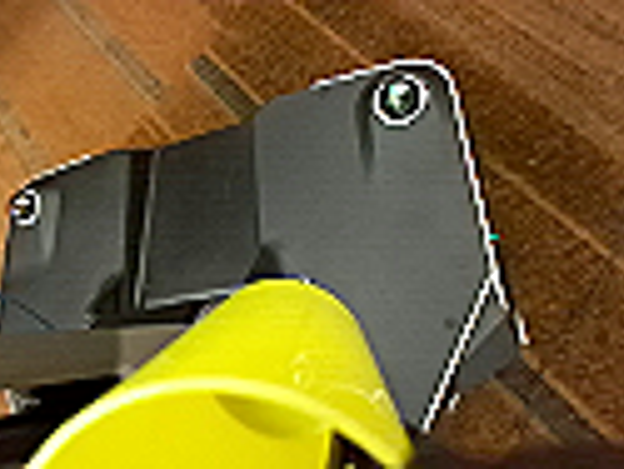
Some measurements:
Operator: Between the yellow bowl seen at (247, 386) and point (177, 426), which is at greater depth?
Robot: Point (177, 426).
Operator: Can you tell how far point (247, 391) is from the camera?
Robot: Point (247, 391) sits about 8.9 centimeters away.
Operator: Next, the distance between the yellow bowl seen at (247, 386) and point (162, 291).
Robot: Close to 51.0 centimeters.
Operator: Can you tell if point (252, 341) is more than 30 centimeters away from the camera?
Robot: no
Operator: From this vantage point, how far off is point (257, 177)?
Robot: Estimated at 53.6 centimeters.
